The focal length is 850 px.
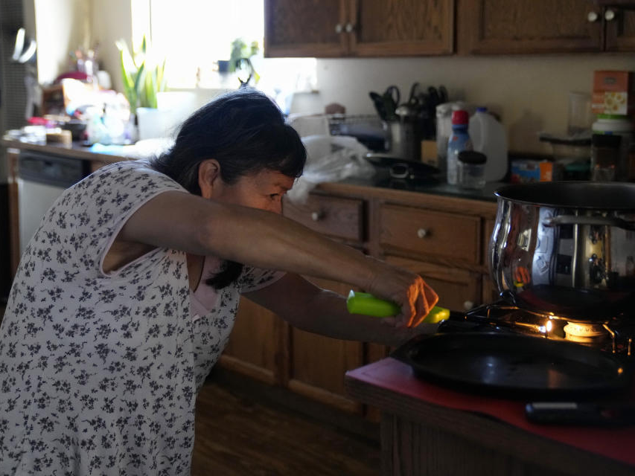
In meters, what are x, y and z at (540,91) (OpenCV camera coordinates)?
(0.77, -0.51, 2.94)

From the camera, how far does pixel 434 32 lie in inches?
111

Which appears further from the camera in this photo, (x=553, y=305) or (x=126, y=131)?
(x=126, y=131)

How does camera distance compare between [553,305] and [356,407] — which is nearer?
[553,305]

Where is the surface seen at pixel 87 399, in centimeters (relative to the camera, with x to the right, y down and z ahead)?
(-37, 26, 136)

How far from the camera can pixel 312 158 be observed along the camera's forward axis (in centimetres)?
299

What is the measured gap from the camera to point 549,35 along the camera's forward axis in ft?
8.32

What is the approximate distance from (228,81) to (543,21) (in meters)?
1.78

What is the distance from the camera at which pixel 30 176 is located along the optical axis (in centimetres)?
414

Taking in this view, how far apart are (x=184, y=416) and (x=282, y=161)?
452 millimetres

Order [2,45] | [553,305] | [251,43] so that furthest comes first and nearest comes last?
[2,45] → [251,43] → [553,305]

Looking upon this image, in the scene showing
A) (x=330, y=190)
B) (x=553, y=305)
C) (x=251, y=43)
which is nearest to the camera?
(x=553, y=305)

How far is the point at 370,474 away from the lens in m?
2.70

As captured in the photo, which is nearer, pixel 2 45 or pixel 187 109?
pixel 187 109

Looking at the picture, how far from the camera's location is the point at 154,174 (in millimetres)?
1277

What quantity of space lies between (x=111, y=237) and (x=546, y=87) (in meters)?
2.06

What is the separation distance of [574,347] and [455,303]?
4.79 ft

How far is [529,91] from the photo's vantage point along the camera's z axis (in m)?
2.97

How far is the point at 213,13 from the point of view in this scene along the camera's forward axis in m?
4.42

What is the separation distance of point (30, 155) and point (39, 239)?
2954mm

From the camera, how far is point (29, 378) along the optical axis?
1.36m

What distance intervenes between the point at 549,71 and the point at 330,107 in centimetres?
93

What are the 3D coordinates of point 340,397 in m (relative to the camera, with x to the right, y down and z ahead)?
(0.08, 0.56, 2.97)
